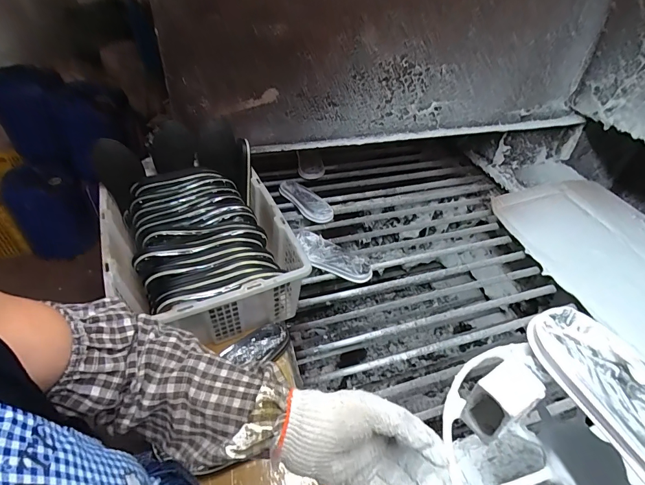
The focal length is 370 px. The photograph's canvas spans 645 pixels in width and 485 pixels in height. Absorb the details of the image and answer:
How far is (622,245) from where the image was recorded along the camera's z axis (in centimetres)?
104.3

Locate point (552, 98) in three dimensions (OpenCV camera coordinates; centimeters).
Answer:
(78.6, -49.1, 127.7)

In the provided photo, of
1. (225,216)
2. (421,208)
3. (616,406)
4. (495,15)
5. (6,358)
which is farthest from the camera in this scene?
(421,208)

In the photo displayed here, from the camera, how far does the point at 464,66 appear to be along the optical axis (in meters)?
1.102

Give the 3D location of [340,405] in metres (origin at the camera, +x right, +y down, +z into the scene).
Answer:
(0.017, 0.150, 0.345)

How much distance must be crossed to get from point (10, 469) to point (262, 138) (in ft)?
3.091

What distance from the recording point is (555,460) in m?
0.384

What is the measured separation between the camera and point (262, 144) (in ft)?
3.501

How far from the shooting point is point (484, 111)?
120.4 cm

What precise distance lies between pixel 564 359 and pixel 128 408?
419mm

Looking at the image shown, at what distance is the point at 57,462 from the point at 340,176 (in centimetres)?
123.5

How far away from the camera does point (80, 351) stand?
317 millimetres

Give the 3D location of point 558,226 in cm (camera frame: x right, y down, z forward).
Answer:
(71.3, -4.8, 112.7)

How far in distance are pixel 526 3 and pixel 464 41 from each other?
20.0cm

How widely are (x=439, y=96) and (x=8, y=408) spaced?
119.8cm

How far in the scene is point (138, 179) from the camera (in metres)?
0.918

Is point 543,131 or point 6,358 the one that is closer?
point 6,358

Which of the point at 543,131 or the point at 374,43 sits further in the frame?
the point at 543,131

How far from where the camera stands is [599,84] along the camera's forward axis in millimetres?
1221

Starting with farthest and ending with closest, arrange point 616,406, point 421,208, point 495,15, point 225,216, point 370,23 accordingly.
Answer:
1. point 421,208
2. point 495,15
3. point 370,23
4. point 225,216
5. point 616,406

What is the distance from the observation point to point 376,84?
1.053 metres

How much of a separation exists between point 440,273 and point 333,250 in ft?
1.023

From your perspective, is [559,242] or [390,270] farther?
[390,270]
